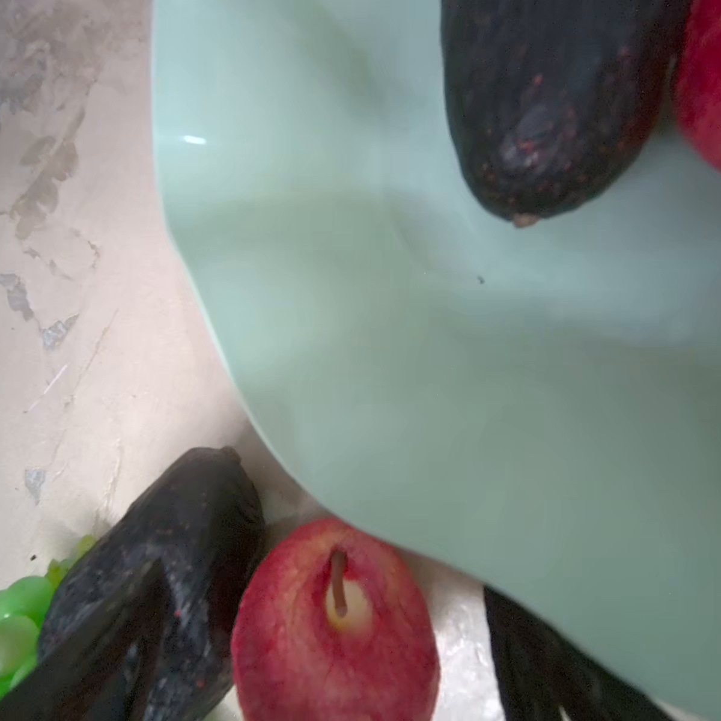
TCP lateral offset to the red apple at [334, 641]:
right by 0.003 m
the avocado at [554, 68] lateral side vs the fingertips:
right
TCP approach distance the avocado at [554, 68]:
0.036 m
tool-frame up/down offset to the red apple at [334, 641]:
down by 0.010 m
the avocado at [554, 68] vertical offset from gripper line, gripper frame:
up by 0.099 m
